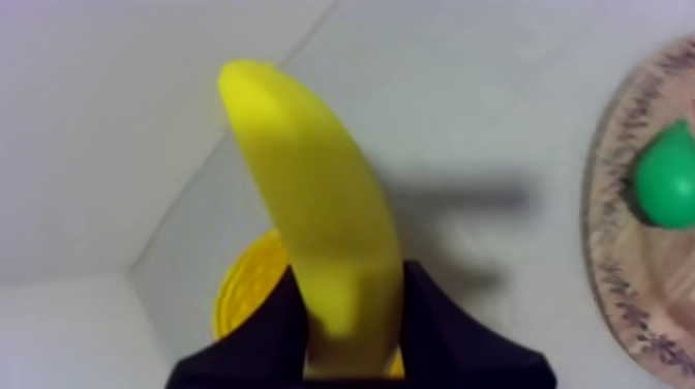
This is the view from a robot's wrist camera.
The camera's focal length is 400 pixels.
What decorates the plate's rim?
The rim has a dark, leafy or floral-looking pattern.
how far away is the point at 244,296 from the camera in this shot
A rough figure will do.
36 cm
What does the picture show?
A dark gripper holds a yellow banana above a pale surface, with a round yellow object behind it and a patterned plate holding a green object on the right.
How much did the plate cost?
I can't tell the plate's price from a photo.
